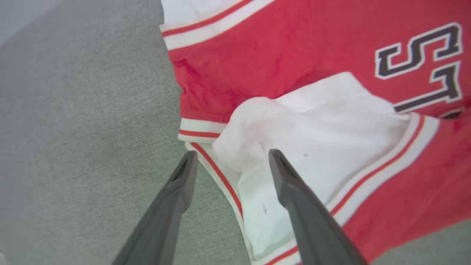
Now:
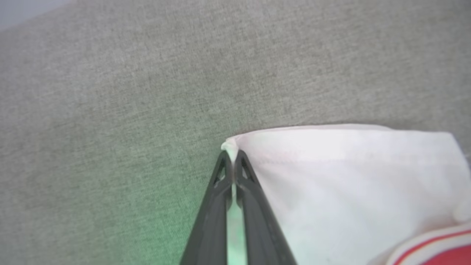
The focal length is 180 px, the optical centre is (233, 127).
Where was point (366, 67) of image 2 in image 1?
out of view
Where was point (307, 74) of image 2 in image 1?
out of view
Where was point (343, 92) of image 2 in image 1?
out of view
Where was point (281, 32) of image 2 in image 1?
out of view
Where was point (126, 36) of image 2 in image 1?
out of view
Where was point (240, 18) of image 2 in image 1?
out of view
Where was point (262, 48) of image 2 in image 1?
out of view
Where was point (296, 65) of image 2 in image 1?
out of view
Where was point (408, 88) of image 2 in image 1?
out of view
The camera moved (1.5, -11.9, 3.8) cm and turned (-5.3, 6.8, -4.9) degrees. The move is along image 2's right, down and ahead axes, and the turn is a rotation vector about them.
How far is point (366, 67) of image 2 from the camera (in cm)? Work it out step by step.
In image 1: out of view, so can't triangulate
Depth by eye ~ 11.7 cm
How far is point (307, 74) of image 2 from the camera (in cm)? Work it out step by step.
In image 1: out of view, so can't triangulate
Depth by eye ~ 11.5 cm
